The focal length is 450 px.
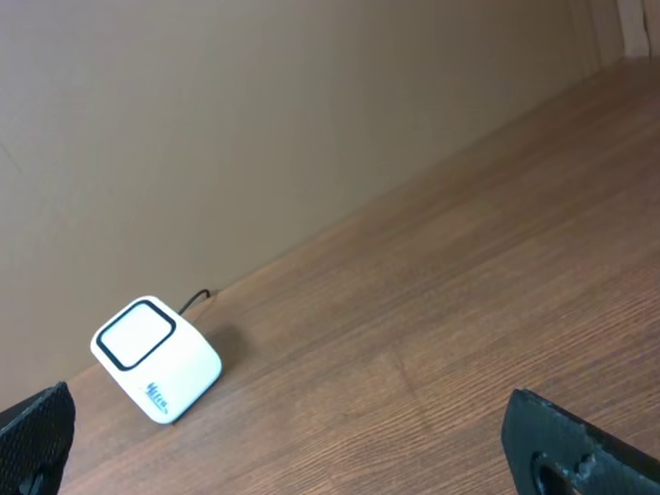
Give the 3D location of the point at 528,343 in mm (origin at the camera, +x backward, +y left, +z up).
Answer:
(-319, -136, -66)

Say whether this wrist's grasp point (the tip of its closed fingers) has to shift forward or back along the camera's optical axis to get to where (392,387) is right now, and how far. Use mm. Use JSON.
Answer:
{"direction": "forward", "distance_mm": 247}

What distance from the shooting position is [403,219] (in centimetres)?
55.2

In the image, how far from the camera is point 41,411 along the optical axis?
7.9 cm

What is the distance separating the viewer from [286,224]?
0.627m

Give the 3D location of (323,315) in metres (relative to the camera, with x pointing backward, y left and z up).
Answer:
(-0.462, 0.007, -0.070)

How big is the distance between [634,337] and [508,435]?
241mm

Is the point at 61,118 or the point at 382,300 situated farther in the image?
the point at 61,118

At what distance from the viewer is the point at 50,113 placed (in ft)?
1.645

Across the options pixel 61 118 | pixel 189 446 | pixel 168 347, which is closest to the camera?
pixel 189 446

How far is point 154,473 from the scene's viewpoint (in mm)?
380

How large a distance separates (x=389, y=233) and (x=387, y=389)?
0.238m

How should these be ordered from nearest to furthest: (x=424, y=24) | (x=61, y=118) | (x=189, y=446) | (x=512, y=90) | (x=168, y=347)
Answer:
(x=189, y=446)
(x=168, y=347)
(x=61, y=118)
(x=424, y=24)
(x=512, y=90)

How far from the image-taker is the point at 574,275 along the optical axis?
0.352 metres

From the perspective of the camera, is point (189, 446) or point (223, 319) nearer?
point (189, 446)

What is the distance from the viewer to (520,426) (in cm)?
9.3

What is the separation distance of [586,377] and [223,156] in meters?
0.456

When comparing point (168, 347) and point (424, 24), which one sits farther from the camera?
point (424, 24)

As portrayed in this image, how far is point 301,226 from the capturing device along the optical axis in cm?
63.4

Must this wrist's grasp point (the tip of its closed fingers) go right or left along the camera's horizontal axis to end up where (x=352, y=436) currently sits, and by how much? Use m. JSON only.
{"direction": "right", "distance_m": 0.025}

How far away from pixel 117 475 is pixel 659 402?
0.423 m

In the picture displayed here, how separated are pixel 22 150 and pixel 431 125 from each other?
0.525m

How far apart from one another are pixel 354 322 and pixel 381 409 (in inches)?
4.42

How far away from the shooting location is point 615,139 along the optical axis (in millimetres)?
483

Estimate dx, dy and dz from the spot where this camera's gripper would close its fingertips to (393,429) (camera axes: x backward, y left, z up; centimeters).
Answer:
(-21.4, -5.2, -9.0)

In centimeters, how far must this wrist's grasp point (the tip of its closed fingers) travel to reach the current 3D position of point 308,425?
27.3

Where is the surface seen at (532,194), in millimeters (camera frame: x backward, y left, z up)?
(-468, -203, 53)
